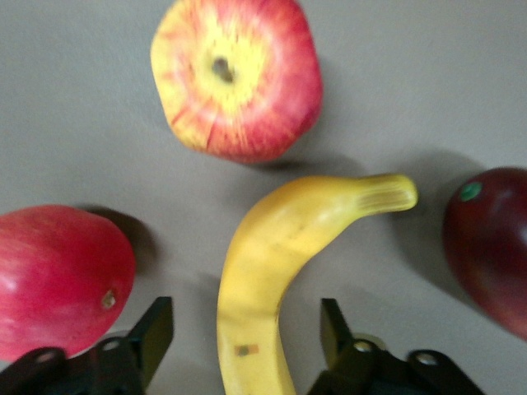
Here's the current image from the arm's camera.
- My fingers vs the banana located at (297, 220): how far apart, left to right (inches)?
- right: 1.0 in
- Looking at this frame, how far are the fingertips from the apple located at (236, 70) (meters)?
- 0.120 m
